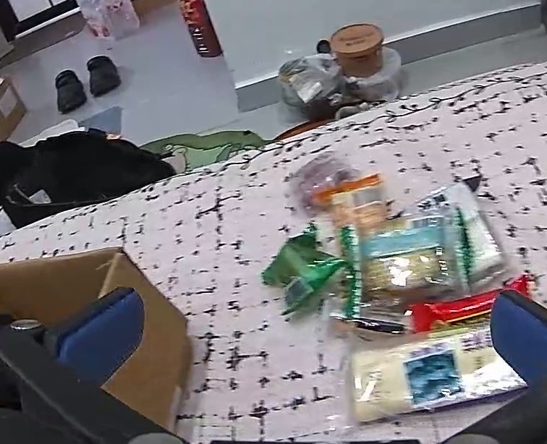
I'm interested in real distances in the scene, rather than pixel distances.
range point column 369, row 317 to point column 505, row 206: 0.13 meters
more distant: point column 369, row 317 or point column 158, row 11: point column 158, row 11
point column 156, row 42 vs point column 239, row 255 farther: point column 156, row 42
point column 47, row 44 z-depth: 2.70 meters
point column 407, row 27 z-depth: 1.41 meters
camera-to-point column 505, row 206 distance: 0.36 meters
